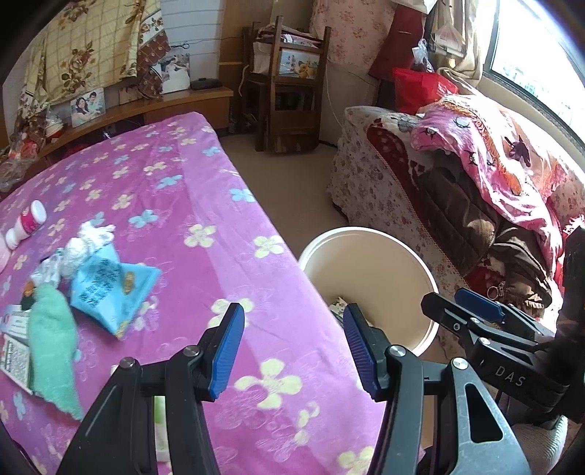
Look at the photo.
Could you tell me how far apart the spot at pixel (225, 378) and the bed located at (205, 205) really are? [cm] Answer: approx. 25.3 centimetres
If I'm looking through this camera, how far away is the spot at pixel (225, 378)? [cm] Answer: approx. 7.6 centimetres
What's the distance to the bed located at (205, 205) from the camera position? [cm] Answer: approx. 28.4 centimetres
nearer the camera? the spot at pixel (177, 187) or the spot at pixel (305, 277) Answer: the spot at pixel (305, 277)
Looking at this photo, would you say the spot at pixel (395, 287) is nearer to the camera than the spot at pixel (470, 331)? Reply YES or NO. Answer: NO
Tell which is farther away: the spot at pixel (257, 391) or the spot at pixel (216, 314). Answer: the spot at pixel (216, 314)
